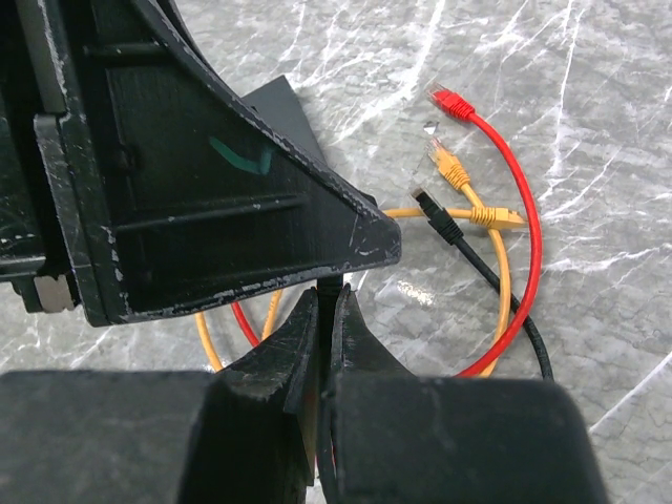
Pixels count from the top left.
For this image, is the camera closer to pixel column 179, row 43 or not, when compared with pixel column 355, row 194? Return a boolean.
True
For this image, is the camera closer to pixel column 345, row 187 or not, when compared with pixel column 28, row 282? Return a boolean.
False
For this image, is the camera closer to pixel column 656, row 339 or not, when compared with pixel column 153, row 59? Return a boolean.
False
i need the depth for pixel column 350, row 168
Around 32.5 centimetres
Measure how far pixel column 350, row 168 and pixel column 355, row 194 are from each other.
Around 20.8 centimetres
